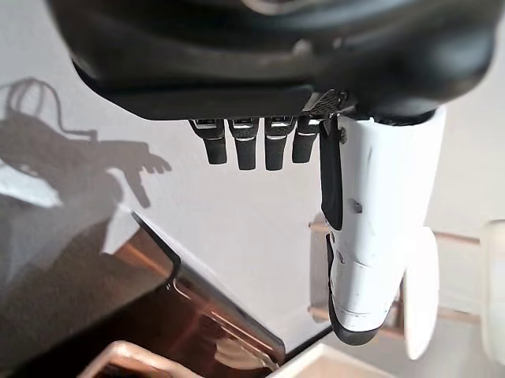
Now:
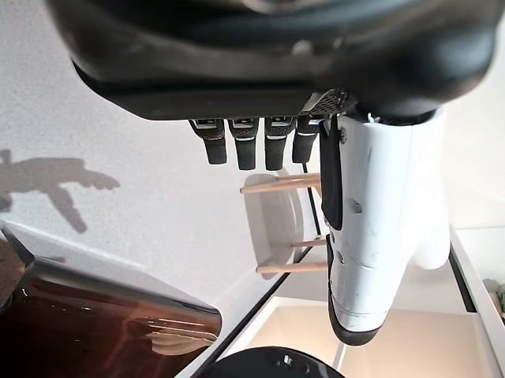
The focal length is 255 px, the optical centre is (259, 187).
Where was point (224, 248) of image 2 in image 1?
[283, 278]
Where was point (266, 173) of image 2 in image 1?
hidden
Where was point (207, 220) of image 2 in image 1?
[273, 248]
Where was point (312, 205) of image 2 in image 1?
hidden
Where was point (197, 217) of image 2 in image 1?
[266, 243]
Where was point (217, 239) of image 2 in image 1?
[278, 267]
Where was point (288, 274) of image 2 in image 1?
hidden
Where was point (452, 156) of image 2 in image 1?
out of view
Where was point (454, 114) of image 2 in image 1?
out of view
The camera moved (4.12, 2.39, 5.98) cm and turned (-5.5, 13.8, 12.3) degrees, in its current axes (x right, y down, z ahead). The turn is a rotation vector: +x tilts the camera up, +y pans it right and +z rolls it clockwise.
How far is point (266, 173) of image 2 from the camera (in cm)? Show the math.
Match in image 1: hidden, so can't triangulate
Estimated depth ~ 118.0 cm
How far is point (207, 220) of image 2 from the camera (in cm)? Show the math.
Match in image 1: (273, 248)
Lens distortion: small
Without the rotation = (273, 248) rotated by (5.5, -13.8, -12.3) degrees = (222, 225)
Disparity in x = 222 - 207 = 15 px
Pixels from centre = 222 - 259 = -37 px
Depth = (focal length * move right - pixels from centre * move ahead) / disparity = (255 * 4.12 - (-37) * 5.98) / 15 = (1050.6 - (-221.26)) / 15 = 1271.86 / 15 = 84.8 cm
